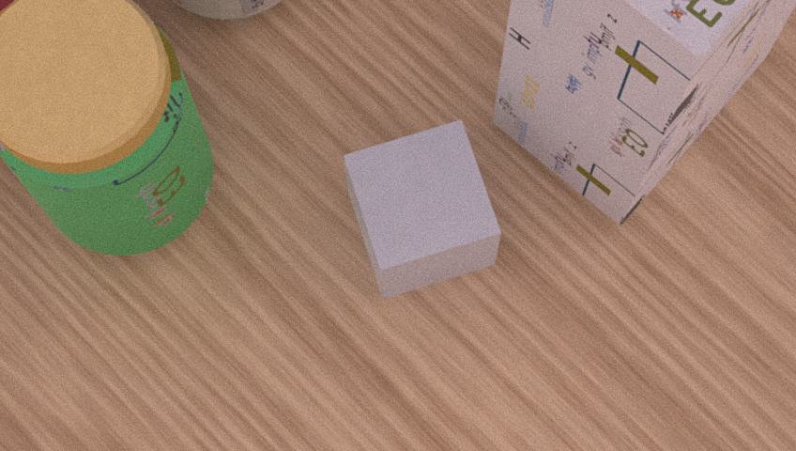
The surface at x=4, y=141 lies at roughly 495 mm from the camera.
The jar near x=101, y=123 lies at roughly 495 mm from the camera.
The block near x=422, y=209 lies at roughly 557 mm from the camera.
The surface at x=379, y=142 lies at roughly 612 mm from the camera.
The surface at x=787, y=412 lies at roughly 581 mm from the camera.
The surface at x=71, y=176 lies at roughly 508 mm from the camera.
